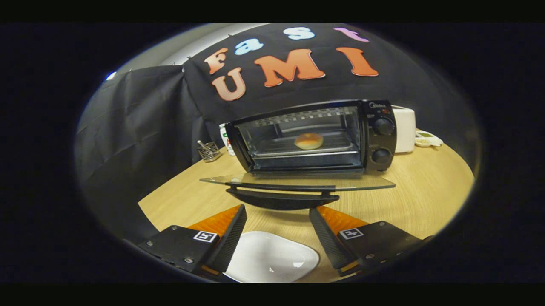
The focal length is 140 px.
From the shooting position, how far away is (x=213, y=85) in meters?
0.860

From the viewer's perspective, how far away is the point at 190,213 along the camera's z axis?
0.277m

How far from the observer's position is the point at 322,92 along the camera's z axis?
2.211ft

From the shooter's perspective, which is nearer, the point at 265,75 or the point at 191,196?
the point at 191,196

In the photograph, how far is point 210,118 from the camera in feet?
3.536

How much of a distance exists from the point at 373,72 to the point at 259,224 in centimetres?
93.7

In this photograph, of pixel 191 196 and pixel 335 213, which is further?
pixel 191 196

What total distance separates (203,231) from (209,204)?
0.868ft

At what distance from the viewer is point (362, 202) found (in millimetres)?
198

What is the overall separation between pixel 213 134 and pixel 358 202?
1.252 metres

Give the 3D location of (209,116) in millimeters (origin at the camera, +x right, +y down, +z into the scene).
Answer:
(-590, -400, 1064)

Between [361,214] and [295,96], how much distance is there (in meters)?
0.773

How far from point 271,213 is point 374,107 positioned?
0.290 meters

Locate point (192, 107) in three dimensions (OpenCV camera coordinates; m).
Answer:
(-0.752, -0.498, 0.987)

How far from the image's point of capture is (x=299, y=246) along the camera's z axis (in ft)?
0.487

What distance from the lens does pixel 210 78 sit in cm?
83.5

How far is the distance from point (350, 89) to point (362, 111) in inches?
23.38

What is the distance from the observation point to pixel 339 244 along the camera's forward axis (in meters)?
0.062

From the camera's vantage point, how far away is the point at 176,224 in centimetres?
23.3

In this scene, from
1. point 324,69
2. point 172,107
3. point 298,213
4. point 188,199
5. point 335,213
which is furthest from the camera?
point 172,107

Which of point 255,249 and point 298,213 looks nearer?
point 255,249

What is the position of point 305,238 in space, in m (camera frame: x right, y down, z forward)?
(0.044, 0.147, 0.170)

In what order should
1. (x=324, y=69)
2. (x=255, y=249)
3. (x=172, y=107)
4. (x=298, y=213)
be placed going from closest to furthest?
(x=255, y=249)
(x=298, y=213)
(x=324, y=69)
(x=172, y=107)
